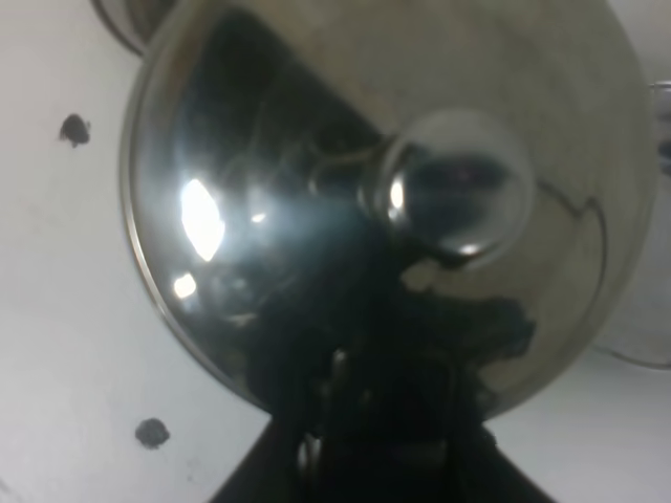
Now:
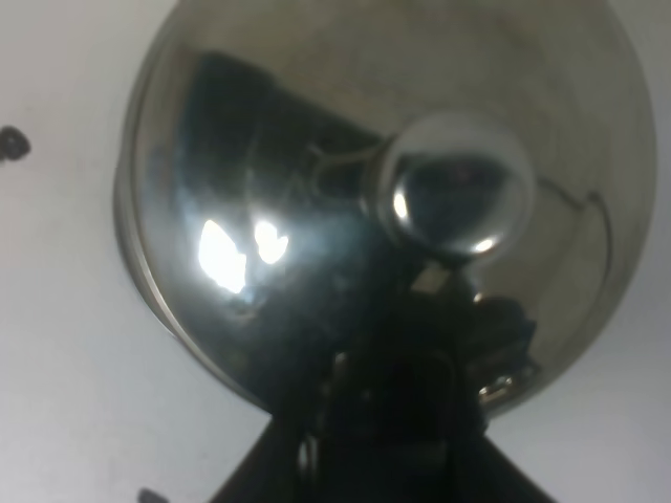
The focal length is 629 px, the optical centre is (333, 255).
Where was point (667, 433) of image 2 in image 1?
out of view
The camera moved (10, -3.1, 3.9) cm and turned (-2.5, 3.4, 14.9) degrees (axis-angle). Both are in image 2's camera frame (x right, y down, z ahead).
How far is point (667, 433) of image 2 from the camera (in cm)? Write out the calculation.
In image 1: out of view, so can't triangulate
Estimated depth: about 18.6 cm
